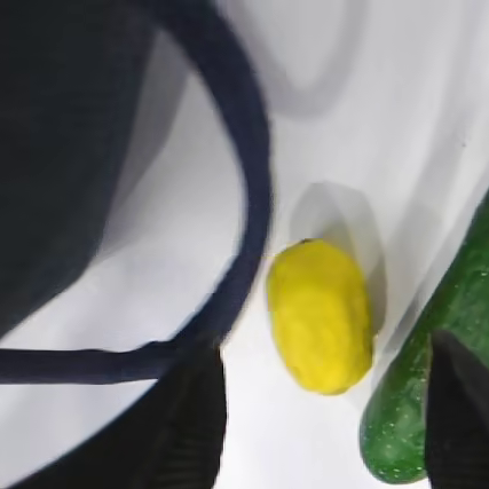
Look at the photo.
> Find: distance between gripper tips and the lemon located at (316, 286). [millimetres] Digits only.
145
